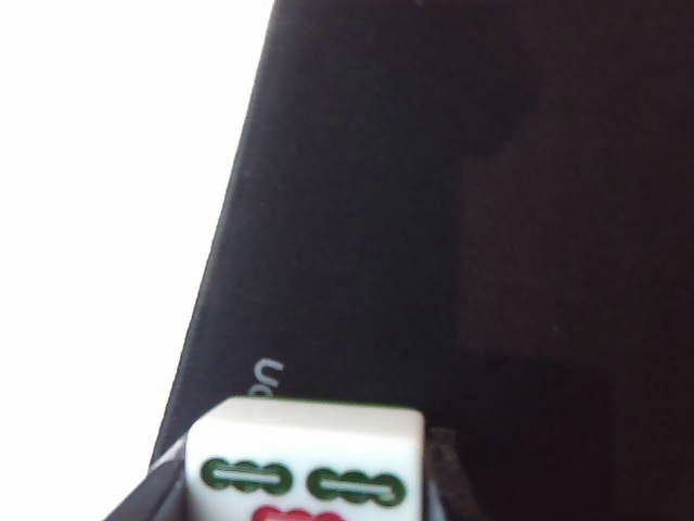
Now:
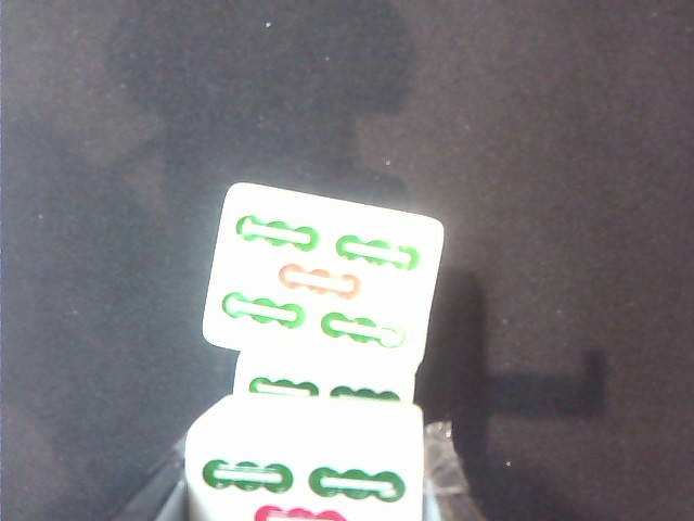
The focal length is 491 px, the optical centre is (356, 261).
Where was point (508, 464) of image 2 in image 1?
out of view
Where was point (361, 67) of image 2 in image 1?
out of view
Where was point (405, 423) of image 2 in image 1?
moved
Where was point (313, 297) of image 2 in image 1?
out of view
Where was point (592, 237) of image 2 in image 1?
out of view
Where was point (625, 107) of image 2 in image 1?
out of view
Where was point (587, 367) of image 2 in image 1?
out of view
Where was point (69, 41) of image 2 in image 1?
out of view
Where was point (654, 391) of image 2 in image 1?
out of view
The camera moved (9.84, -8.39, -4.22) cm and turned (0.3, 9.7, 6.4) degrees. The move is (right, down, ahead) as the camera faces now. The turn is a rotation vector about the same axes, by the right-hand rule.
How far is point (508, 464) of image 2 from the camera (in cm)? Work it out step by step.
In image 1: out of view, so can't triangulate
Depth ≈ 14.4 cm
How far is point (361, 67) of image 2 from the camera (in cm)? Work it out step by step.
In image 1: out of view, so can't triangulate
Depth ≈ 14.1 cm
